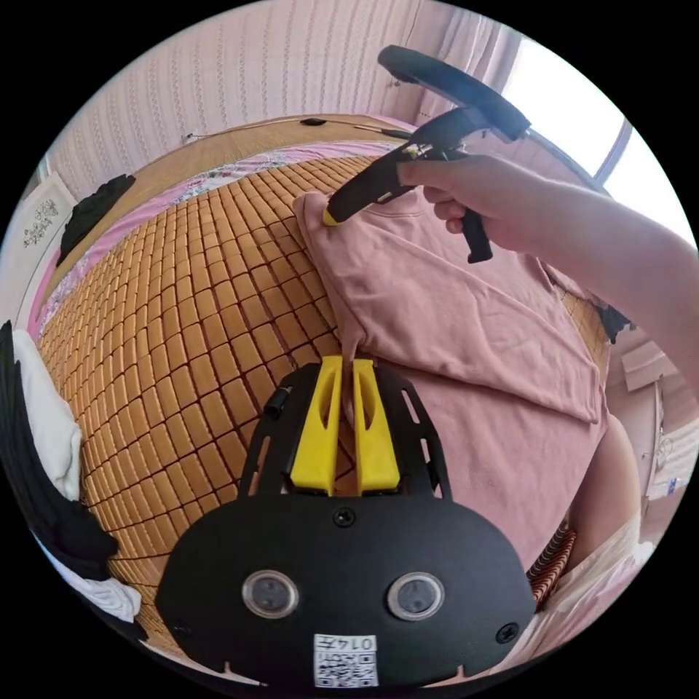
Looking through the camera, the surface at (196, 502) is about 0.107 metres away.
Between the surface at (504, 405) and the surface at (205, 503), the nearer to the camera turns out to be the surface at (205, 503).
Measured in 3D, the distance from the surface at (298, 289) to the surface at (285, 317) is 0.033 metres.
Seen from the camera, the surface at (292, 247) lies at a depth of 0.206 metres.
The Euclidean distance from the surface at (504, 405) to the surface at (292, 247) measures 0.290 metres.
